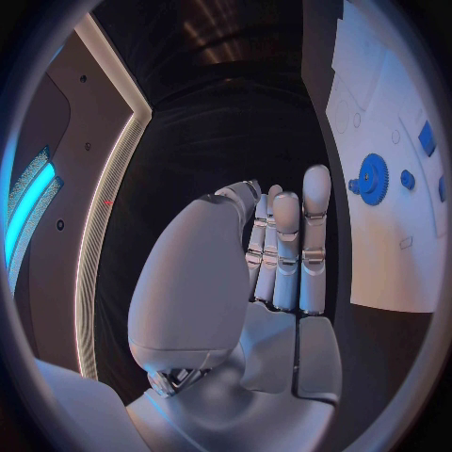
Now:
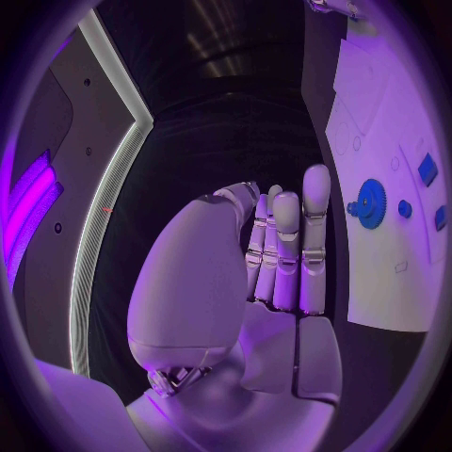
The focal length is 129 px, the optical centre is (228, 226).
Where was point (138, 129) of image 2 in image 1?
[137, 121]
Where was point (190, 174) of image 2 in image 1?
[190, 162]
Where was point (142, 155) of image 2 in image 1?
[142, 147]
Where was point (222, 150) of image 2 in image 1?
[222, 136]
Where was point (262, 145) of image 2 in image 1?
[262, 130]
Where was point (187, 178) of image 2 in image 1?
[188, 165]
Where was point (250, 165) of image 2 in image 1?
[251, 149]
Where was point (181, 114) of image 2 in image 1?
[179, 103]
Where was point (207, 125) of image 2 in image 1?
[206, 112]
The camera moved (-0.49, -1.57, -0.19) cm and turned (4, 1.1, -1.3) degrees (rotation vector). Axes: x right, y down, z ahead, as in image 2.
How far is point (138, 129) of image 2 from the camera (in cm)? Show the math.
In image 1: (137, 121)
Lens distortion: too large to triangulate
Depth ~ 118.4 cm
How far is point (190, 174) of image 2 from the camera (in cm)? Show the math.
In image 1: (190, 162)
Lens distortion: too large to triangulate
Depth ~ 85.6 cm
